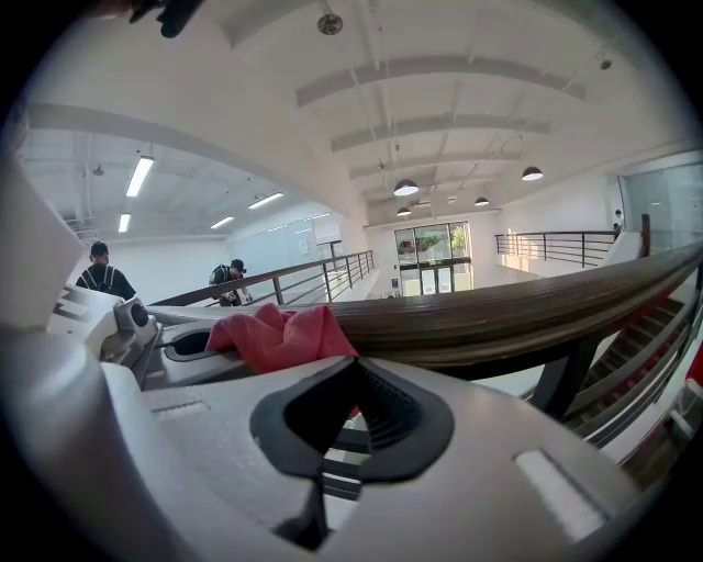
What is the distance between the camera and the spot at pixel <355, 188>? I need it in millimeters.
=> About 5364 millimeters from the camera.
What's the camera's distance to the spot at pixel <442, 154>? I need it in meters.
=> That's 3.801 meters.
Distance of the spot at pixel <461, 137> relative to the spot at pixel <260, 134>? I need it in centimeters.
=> roughly 452.1 centimeters
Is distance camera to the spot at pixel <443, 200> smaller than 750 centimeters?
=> yep
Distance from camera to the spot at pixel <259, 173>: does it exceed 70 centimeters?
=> yep
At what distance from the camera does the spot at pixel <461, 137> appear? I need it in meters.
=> I'd say 3.021 meters.
